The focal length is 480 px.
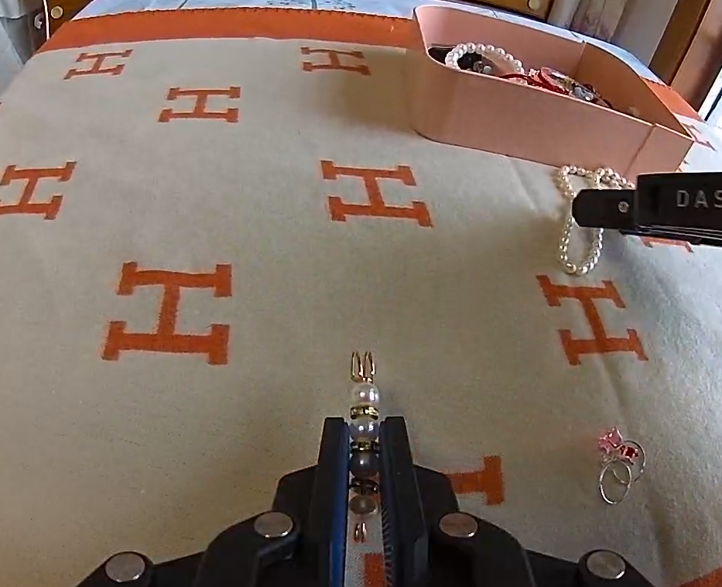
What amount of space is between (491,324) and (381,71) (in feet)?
0.695

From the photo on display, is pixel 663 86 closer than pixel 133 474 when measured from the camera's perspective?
No

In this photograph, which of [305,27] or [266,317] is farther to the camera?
[305,27]

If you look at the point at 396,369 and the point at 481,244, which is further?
the point at 481,244

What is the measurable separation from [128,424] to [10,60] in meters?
1.183

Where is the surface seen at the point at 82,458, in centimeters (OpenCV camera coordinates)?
(-8.7, 5.1, 12.4)

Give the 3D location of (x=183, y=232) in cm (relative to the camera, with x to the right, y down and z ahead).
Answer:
(-7.4, -2.6, 18.8)

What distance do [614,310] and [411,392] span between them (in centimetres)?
10.9

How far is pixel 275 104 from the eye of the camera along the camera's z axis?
259 mm

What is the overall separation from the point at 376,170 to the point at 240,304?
103 millimetres

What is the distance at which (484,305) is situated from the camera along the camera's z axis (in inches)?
7.34

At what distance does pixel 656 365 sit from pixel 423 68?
0.187m

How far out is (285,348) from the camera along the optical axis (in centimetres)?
16.1

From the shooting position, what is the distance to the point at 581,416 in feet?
0.525

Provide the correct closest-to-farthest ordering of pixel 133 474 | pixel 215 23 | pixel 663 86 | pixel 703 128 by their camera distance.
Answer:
1. pixel 133 474
2. pixel 215 23
3. pixel 703 128
4. pixel 663 86

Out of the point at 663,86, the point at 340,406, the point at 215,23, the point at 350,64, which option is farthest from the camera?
the point at 663,86

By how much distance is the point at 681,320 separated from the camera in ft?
0.657

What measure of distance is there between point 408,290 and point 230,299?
0.068 m

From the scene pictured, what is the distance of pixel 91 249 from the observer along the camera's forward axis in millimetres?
175

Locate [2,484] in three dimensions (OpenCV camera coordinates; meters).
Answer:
(-0.116, 0.060, 0.112)

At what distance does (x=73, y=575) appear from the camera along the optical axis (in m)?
0.102

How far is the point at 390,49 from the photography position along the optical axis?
13.21 inches

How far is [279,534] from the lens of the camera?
73 mm
